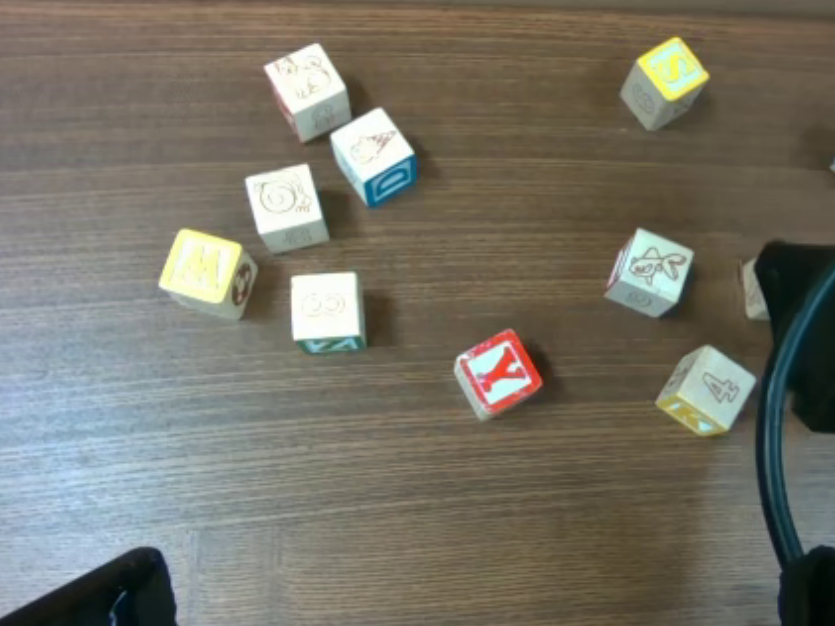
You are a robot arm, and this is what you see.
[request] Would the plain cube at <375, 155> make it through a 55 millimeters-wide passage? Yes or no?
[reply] Yes.
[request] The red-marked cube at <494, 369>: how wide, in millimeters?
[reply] 32
